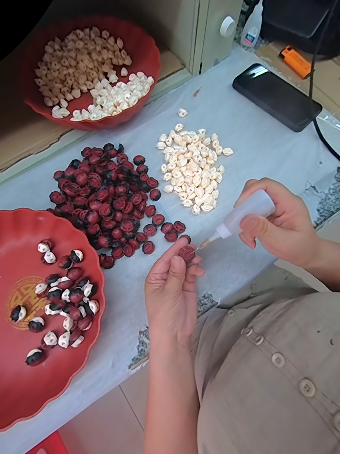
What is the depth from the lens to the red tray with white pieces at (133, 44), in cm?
36.8
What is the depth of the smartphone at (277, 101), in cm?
38.6
